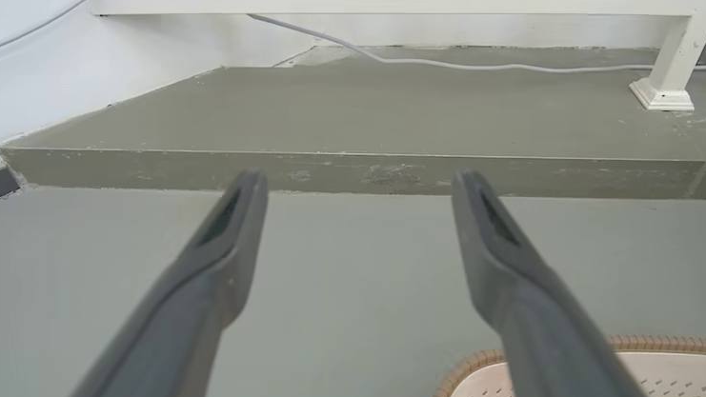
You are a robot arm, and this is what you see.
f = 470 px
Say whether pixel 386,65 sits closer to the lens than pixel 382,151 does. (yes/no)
No

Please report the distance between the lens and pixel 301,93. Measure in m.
Approx. 0.773 meters

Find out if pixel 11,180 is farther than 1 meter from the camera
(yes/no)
No

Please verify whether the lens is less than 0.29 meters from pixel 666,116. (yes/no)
No

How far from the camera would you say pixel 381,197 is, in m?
Approx. 0.696 meters

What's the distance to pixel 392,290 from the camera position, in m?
Approx. 0.584 meters

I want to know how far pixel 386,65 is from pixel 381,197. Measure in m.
Approx. 0.278 meters

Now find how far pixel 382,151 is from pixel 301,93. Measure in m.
Approx. 0.206 meters

